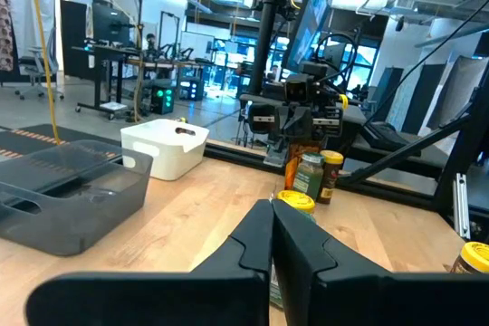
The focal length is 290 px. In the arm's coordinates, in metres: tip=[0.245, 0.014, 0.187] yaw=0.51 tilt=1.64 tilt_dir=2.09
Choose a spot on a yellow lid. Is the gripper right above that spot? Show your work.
Yellow lid: pixel (298, 199)
Going straight down, the gripper lands: below the picture
Gap right in the picture ≈ 0.072 m
Gap up in the picture ≈ 0.228 m
Picture right, in the arm's axes = (cos(yaw), sin(yaw)) = (cos(0.51), sin(0.51)) = (0.873, 0.488)
Picture up, in the arm's axes = (-sin(yaw), cos(yaw)) = (-0.488, 0.873)
Move = gap right · picture right + gap up · picture up = 0.072 · (0.873, 0.488) + 0.228 · (-0.488, 0.873) = (-0.048, 0.234) m
Target = tip + move = (0.245, 0.014) + (-0.048, 0.234) = (0.197, 0.248) m
Length of the move = √((-0.048)² + 0.234²) = 0.239 m
Lined up (within 0.02 m)? 0.239 ≥ 0.02, so no
